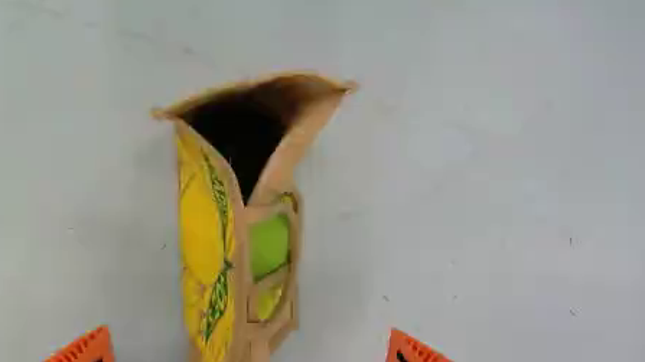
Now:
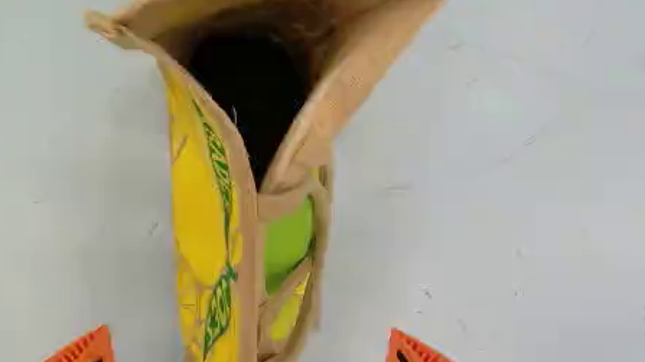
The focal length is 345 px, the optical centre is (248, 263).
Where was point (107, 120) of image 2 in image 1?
[129, 166]
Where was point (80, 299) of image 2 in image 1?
[101, 307]
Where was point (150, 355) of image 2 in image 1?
[158, 355]
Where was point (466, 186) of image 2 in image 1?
[406, 211]
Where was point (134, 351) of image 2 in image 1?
[145, 352]
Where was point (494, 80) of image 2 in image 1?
[418, 133]
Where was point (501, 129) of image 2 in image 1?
[428, 168]
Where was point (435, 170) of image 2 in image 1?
[381, 200]
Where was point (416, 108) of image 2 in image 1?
[362, 155]
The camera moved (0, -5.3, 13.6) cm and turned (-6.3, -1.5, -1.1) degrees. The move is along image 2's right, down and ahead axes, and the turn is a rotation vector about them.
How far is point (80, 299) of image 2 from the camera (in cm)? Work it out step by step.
Same point in image 1: (101, 307)
Lens distortion: small
With the camera's turn undone = (101, 307) rotated by (6.3, 1.5, 1.1) degrees = (112, 266)
Parallax in y = 266 − 299 = -33 px
Pixels from centre = 266 − 263 = 3 px
Depth = (focal length × move down − pixels from centre × move ahead) / parallax = (345 × (-5.3) − 3 × 13.6) / (-33) = (-1828.5 − 40.8) / (-33) = -1869.3 / (-33) = 56.6 cm
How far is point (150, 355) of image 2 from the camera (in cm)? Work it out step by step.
Same point in image 1: (158, 355)
Lens distortion: small
With the camera's turn undone = (158, 355) rotated by (6.3, 1.5, 1.1) degrees = (168, 313)
Parallax in y = 313 − 355 = -42 px
Pixels from centre = 313 − 263 = 50 px
Depth = (focal length × move down − pixels from centre × move ahead) / parallax = (345 × (-5.3) − 50 × 13.6) / (-42) = (-1828.5 − 680) / (-42) = -2508.5 / (-42) = 59.7 cm
